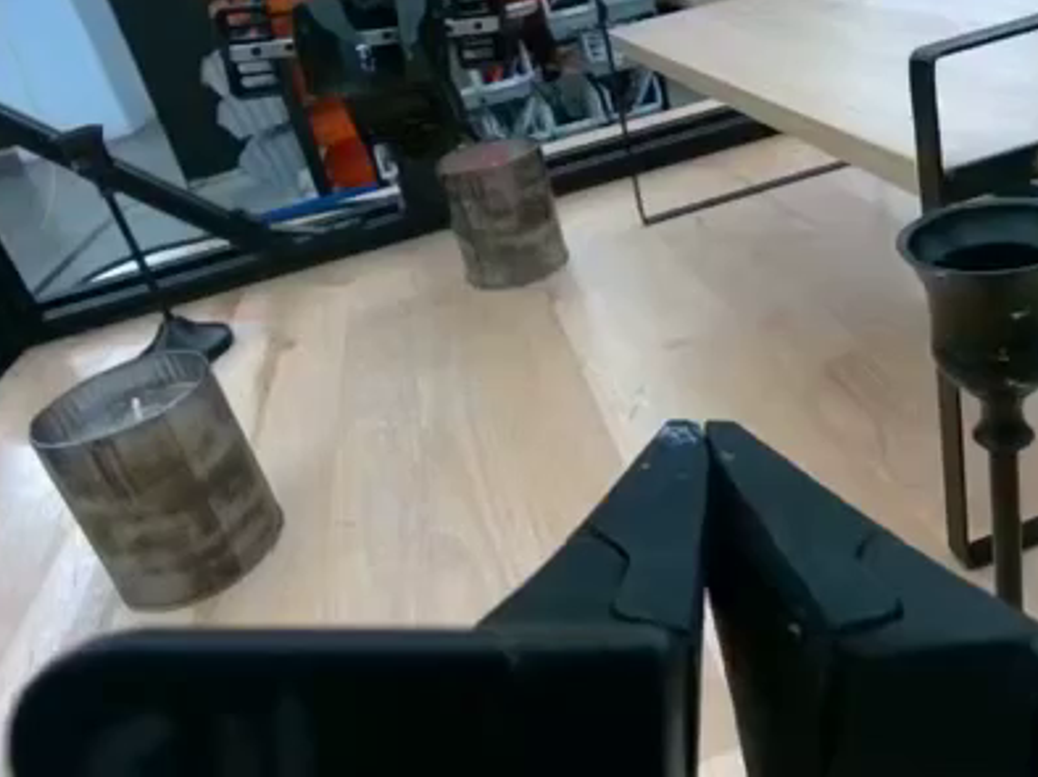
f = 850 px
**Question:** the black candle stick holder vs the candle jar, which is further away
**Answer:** The candle jar.

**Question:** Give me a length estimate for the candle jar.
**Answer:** 0.113 metres.

